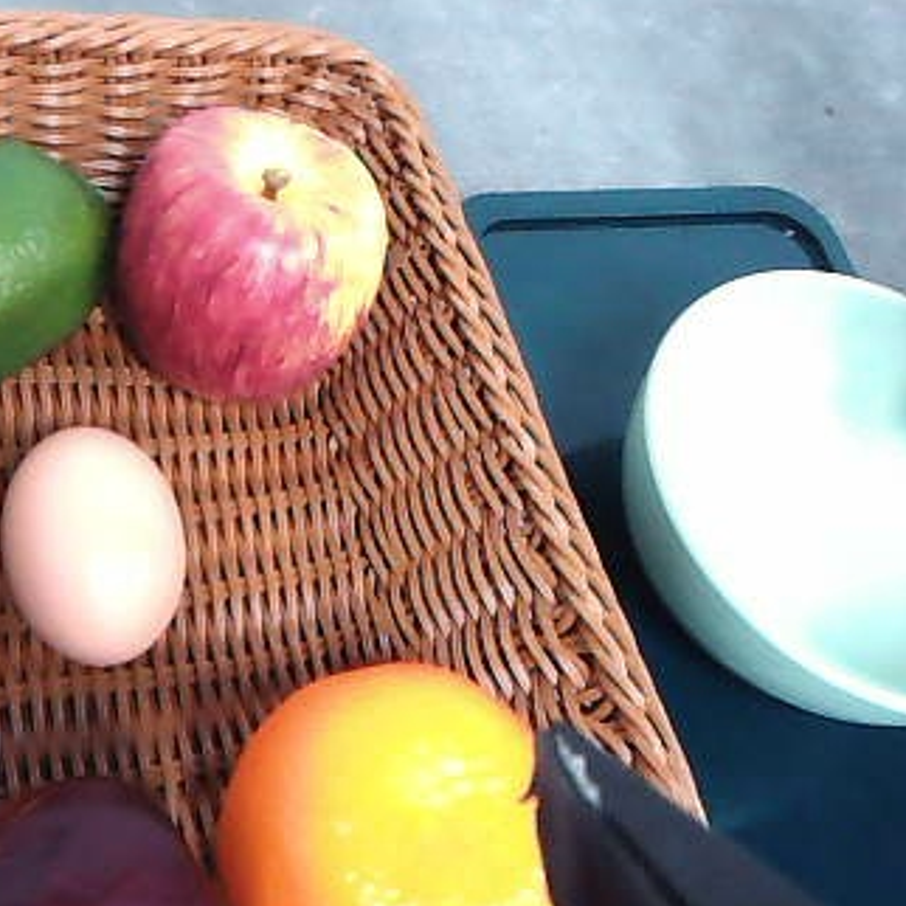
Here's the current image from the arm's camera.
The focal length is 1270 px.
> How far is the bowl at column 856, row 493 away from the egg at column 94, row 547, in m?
My estimate is 0.259 m.
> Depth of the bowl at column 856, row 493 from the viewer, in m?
It's 0.415 m away.
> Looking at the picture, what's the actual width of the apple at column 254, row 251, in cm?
I'd put it at 6.9 cm.
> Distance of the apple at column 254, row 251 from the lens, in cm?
Depth: 31.3 cm.
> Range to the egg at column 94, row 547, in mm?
295 mm.
